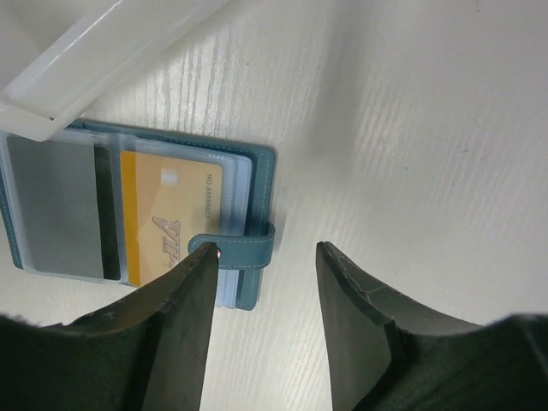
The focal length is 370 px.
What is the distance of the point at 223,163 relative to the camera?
187 mm

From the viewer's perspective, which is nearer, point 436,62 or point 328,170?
point 436,62

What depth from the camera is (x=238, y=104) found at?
0.181 m

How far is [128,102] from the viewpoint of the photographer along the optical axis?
0.186 m

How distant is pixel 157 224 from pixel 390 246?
13.0 cm

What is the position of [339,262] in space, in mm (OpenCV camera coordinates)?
(20, 18, 117)

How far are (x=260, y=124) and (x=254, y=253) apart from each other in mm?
66

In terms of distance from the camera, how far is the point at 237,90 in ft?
0.582

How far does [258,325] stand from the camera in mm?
240

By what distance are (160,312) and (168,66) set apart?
0.136 m

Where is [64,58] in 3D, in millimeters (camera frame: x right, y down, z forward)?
(-79, -55, 137)

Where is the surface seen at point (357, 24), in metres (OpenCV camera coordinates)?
(0.036, -0.078, 0.160)

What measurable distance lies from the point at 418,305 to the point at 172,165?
143mm

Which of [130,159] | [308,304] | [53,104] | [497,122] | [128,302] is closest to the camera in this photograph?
[128,302]

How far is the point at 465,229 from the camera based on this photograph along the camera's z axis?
19.6 cm

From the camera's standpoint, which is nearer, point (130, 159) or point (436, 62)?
point (436, 62)

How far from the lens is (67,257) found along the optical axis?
0.734 ft

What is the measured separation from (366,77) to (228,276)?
13.0 centimetres

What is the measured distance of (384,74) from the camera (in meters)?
0.168

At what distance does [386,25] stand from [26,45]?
0.171 meters

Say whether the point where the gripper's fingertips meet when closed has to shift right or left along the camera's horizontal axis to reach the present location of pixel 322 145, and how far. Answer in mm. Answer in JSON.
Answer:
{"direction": "right", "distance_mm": 27}

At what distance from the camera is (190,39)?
17.0cm

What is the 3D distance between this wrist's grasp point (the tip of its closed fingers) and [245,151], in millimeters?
59

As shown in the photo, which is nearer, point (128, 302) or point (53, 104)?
point (128, 302)

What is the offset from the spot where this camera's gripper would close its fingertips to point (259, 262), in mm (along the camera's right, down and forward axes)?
(-4, 13, 48)

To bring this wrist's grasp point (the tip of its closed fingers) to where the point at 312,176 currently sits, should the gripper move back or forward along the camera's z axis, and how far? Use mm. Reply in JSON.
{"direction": "forward", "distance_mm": 43}

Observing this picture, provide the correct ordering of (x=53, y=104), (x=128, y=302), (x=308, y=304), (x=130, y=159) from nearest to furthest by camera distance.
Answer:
(x=128, y=302) < (x=53, y=104) < (x=130, y=159) < (x=308, y=304)
